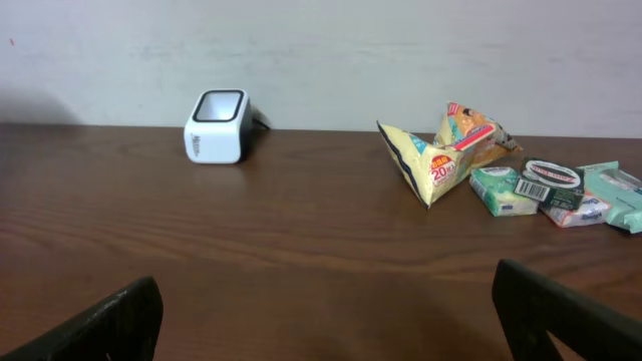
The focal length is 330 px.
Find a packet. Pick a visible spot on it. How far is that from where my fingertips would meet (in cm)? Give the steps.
Where the fingertips would meet: at (317, 298), depth ≈ 9.5 cm
Packet: at (494, 181), depth ≈ 40.7 cm
Forward = object depth - fingertip depth = 40.7 - 9.5 = 31.2 cm
Right of the fingertips ≈ 22.1 cm
Down from the fingertips ≈ -3.3 cm
Straight-line distance = √(forward² + right² + down²) = √(31.2² + 22.1² + (-3.3)²) = 38.4 cm
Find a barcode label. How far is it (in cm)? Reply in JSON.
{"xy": [529, 190], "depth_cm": 37.1}
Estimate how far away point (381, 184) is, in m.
0.457
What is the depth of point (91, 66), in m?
0.610
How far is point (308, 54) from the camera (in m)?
0.543
